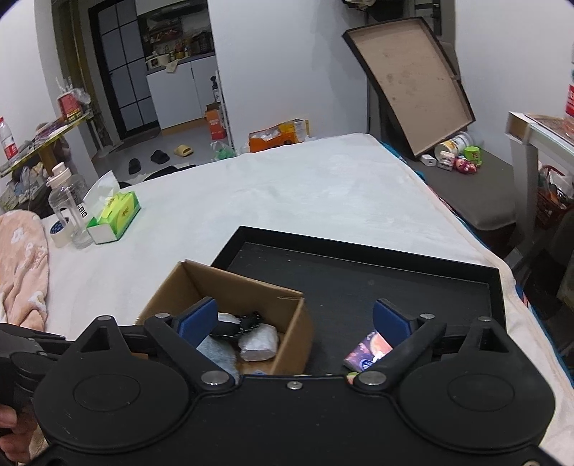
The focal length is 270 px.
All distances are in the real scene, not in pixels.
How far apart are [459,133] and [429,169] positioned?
235 millimetres

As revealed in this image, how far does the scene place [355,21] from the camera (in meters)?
1.19

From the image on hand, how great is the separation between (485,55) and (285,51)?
1.08m

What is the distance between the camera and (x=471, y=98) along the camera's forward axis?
736mm

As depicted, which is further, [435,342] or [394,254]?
[394,254]

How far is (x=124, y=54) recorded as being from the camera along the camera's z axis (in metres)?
2.06

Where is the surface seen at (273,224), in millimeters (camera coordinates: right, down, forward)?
(-38, -20, 491)

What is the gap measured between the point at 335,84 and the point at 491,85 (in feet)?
3.38

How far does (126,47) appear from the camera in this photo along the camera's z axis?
2020mm

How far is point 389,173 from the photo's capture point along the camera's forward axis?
0.57 meters

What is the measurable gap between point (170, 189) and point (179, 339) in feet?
2.18

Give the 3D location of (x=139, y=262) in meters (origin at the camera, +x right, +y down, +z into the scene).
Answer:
(-0.299, 0.053, 0.452)

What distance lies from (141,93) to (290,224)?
10.266ft

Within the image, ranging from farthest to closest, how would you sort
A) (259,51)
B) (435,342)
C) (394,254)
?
1. (259,51)
2. (394,254)
3. (435,342)

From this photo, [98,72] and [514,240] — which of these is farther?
[98,72]

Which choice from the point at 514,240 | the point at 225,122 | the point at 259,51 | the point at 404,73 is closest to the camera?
the point at 514,240

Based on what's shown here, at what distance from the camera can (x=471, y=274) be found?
12.63 inches

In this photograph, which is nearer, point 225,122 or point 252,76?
point 252,76

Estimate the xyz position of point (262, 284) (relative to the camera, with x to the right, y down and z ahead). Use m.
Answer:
(-0.031, 0.047, 0.256)

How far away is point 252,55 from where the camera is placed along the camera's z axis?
1249mm

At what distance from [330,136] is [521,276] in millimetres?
1421

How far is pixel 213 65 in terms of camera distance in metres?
2.12

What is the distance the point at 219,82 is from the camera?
53.76 inches
